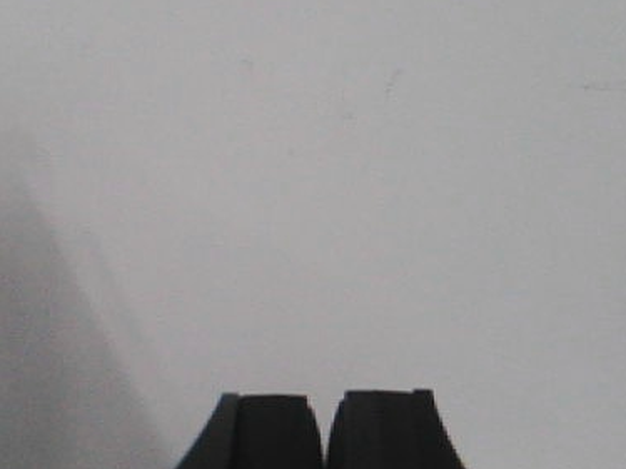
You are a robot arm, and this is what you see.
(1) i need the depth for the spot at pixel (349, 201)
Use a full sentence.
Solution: The range from the camera to the spot at pixel (349, 201) is 0.925 m.
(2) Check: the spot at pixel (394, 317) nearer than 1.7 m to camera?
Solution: yes
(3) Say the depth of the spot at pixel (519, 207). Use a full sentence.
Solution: Seen from the camera, the spot at pixel (519, 207) lies at a depth of 0.916 m.
